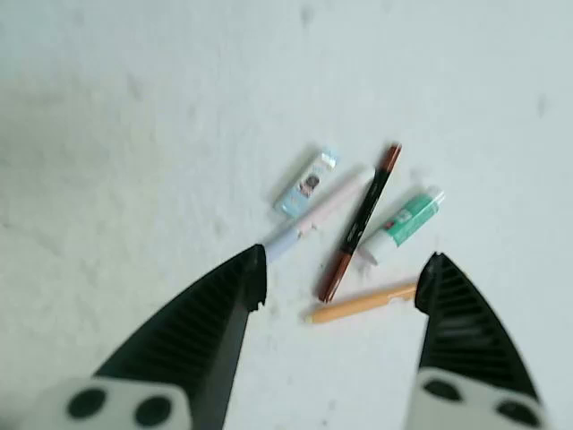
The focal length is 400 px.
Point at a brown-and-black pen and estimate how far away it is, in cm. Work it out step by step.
Position in the image: (331, 281)
Edge pixels: (322, 300), (396, 143)
Span in the image = sqrt((396 - 322)**2 + (300 - 143)**2) = 174 px
Real span ~ 13.9 cm
Distance from the camera = focal length * real span / span in the image = 400 * 13.9 / 174 = 32.0 cm
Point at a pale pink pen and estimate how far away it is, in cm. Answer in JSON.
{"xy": [356, 183], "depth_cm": 31.6}
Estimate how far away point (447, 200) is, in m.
0.336
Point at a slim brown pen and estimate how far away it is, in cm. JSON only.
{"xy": [405, 291], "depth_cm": 31.9}
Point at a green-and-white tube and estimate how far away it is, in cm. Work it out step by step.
Position in the image: (395, 232)
Edge pixels: (395, 215), (411, 234)
Span in the image = sqrt((411 - 395)**2 + (234 - 215)**2) = 25 px
Real span ~ 2.0 cm
Distance from the camera = focal length * real span / span in the image = 400 * 2.0 / 25 = 32.0 cm
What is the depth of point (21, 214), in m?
0.261
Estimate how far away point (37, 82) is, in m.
0.271
